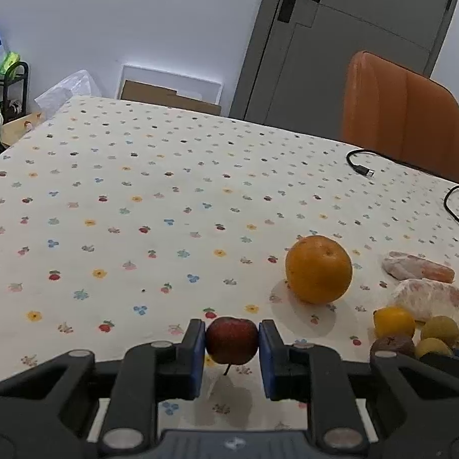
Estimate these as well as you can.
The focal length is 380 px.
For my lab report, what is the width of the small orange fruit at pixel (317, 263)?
4.1 cm
